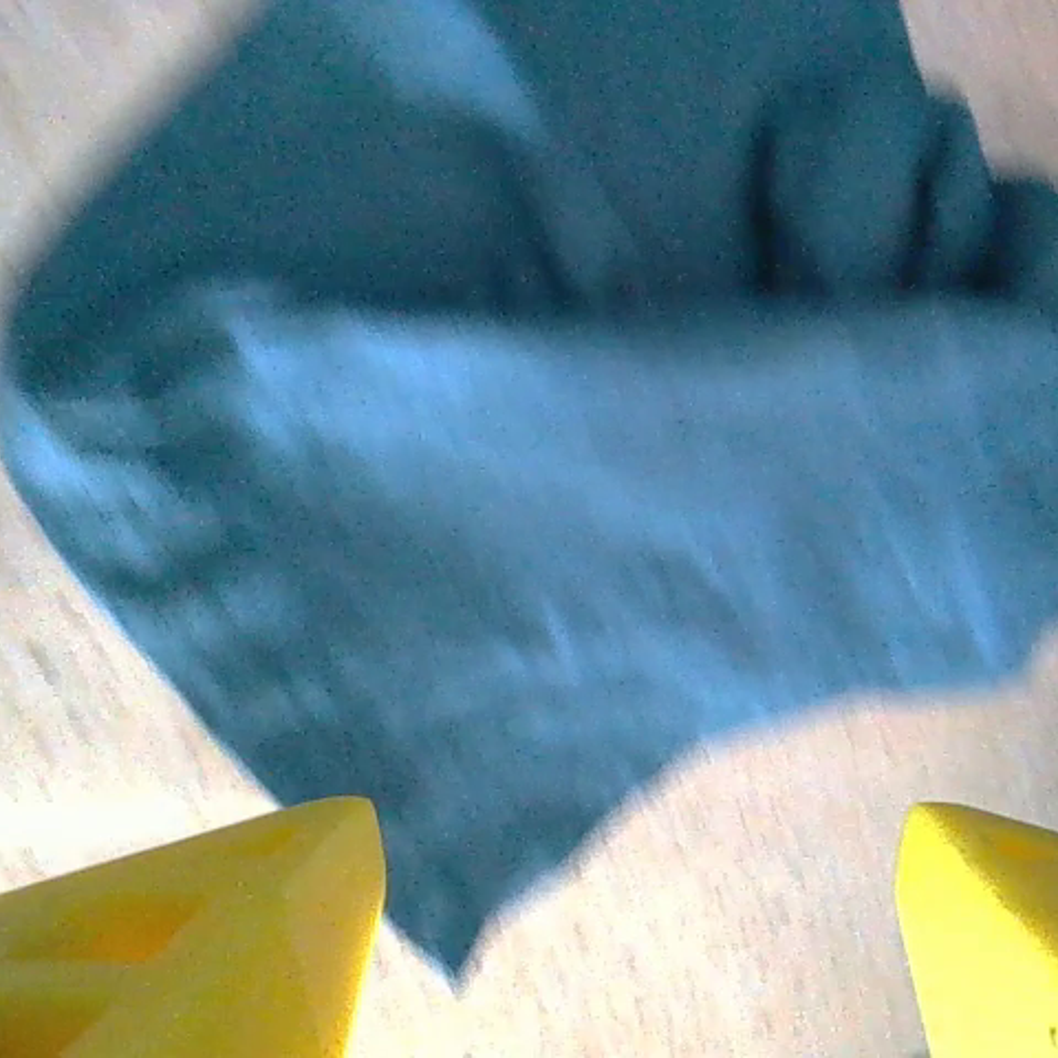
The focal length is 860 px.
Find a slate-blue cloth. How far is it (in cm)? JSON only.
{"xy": [530, 395], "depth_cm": 19.2}
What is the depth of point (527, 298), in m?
0.212
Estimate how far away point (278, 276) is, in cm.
18.2
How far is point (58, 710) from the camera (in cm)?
18.0
